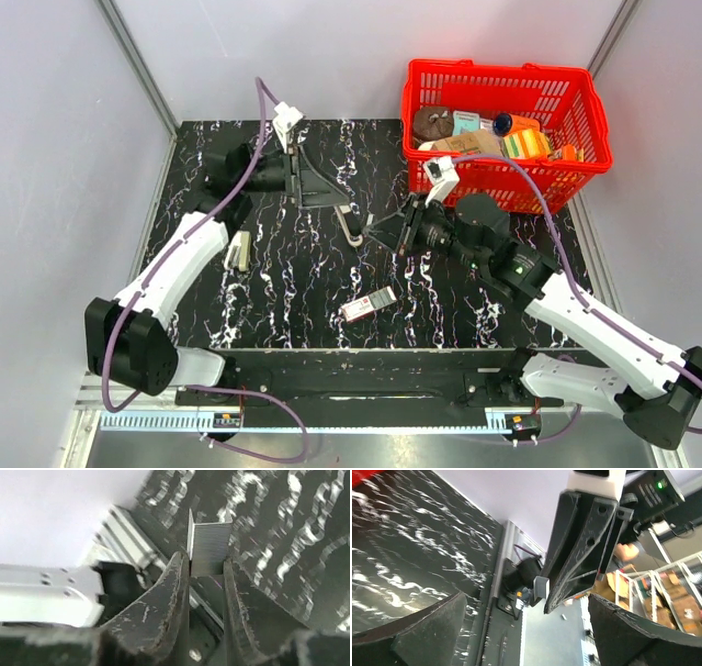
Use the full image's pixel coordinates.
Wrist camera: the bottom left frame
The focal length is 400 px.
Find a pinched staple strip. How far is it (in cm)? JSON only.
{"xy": [210, 548], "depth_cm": 13.7}
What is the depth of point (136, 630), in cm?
7.9
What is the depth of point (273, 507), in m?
0.54
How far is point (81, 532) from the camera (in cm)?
81.3
